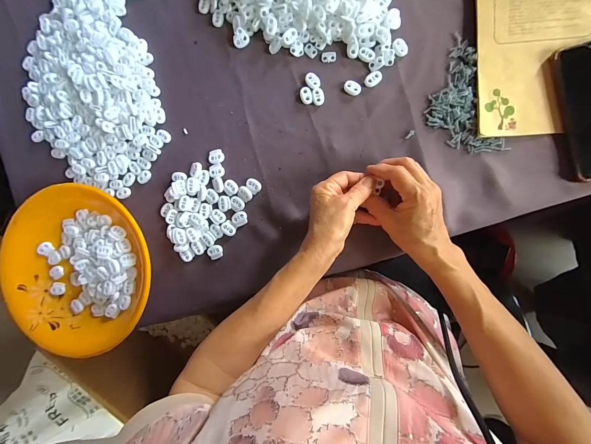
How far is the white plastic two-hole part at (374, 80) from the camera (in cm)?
35.7
